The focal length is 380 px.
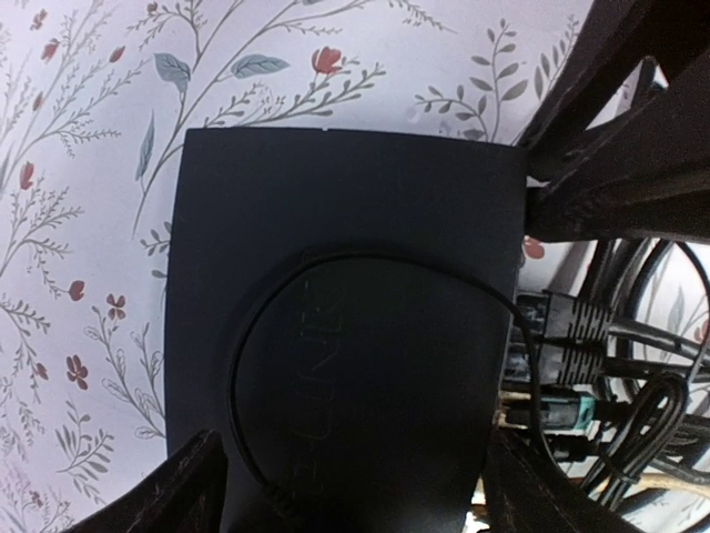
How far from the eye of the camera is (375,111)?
0.400ft

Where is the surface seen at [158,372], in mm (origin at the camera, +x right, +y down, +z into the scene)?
(-78, 45, 134)

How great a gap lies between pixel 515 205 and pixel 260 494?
109 mm

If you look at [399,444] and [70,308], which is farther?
[70,308]

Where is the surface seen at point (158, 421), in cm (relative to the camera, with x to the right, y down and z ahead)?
(-8.2, 6.7, 13.5)

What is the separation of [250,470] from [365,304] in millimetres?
59

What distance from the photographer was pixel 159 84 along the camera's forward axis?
132 millimetres

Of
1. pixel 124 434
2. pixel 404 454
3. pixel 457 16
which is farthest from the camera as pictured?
pixel 124 434

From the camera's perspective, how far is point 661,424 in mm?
76

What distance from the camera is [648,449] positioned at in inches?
3.03

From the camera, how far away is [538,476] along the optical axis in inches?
2.61

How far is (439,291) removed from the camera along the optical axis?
0.300ft

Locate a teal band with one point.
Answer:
(585, 409)

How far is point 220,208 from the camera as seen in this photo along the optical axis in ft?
0.330

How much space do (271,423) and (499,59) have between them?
0.141 m

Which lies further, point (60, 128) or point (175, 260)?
point (60, 128)

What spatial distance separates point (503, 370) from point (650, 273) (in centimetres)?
7.6

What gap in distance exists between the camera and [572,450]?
9.2 centimetres
